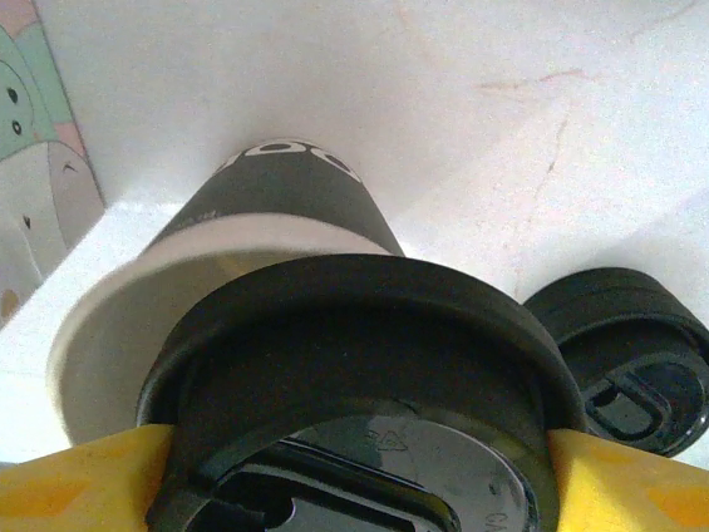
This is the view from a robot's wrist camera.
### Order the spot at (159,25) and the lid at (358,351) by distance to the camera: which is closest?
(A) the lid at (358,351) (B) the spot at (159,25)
(A) the lid at (358,351)

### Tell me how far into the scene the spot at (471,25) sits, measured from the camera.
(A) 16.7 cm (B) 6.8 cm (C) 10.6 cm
(A) 16.7 cm

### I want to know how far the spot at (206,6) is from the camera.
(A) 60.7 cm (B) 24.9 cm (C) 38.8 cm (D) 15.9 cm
(D) 15.9 cm

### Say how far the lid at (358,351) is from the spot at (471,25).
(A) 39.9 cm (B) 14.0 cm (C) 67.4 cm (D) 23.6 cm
(B) 14.0 cm

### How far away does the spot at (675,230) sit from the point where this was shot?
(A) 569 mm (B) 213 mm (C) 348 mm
(B) 213 mm

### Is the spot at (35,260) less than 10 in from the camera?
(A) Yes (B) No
(A) Yes

